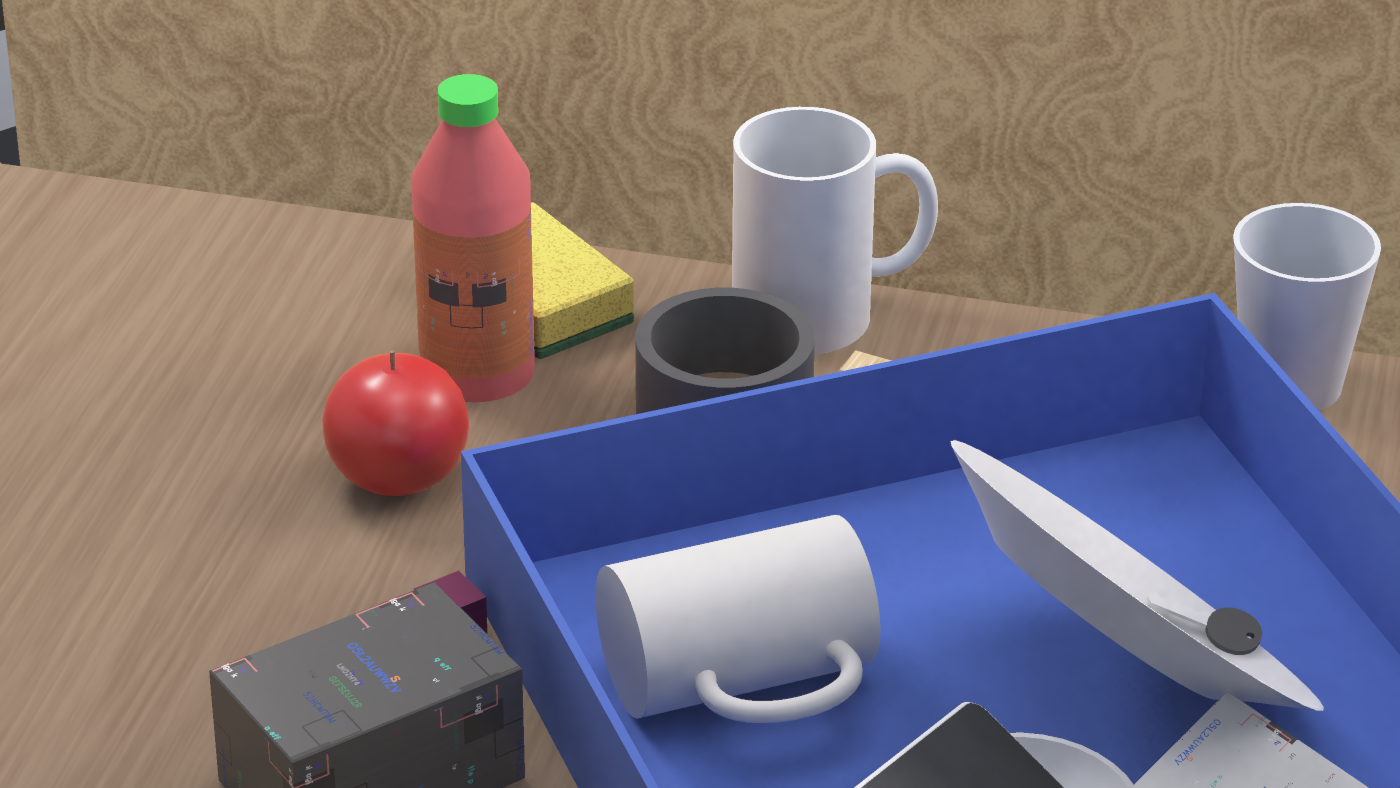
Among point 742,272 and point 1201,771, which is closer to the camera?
point 1201,771

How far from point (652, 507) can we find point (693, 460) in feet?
0.103

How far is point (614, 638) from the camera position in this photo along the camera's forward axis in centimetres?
178.5

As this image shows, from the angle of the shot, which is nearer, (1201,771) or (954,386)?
(1201,771)

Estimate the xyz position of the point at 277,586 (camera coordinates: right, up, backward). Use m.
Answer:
(-0.205, -0.093, -1.872)

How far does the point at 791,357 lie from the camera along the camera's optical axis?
1951mm

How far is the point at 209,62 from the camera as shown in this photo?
2.450m

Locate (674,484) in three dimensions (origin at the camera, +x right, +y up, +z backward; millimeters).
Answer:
(-12, -44, -1889)

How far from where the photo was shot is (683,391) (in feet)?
6.354

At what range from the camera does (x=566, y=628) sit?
172.5cm

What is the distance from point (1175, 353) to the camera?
196.0 centimetres

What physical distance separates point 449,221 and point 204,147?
1.923 feet

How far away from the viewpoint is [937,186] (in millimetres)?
2370

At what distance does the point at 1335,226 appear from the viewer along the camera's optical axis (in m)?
1.994

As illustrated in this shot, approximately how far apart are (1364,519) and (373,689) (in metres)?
0.484

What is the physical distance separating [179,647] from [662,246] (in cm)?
68.6

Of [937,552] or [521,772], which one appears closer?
[521,772]
